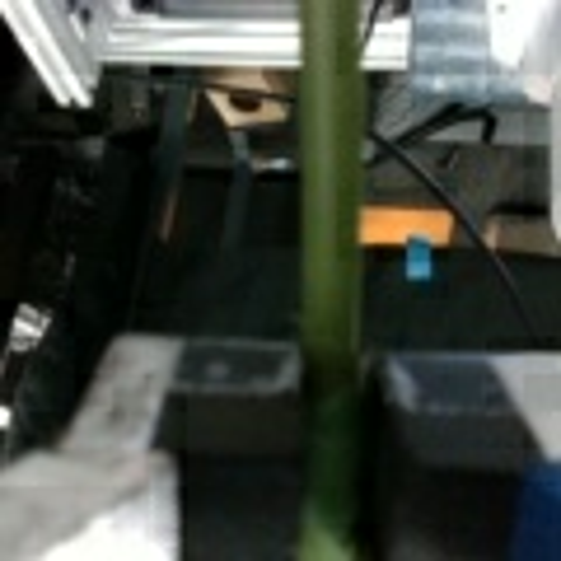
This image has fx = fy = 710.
which nearer the spot at pixel (390, 105) or the spot at pixel (352, 161) ... spot at pixel (352, 161)
farther target (the spot at pixel (147, 310), the green stem near (329, 268)) ... spot at pixel (147, 310)
the spot at pixel (404, 268) observed depth (metres) ... 1.107
estimated depth of the spot at pixel (437, 329) (metres) ... 1.066
the spot at pixel (259, 72) observed depth (metres) ... 1.339
the spot at pixel (390, 194) camera distance (metres) ... 2.171
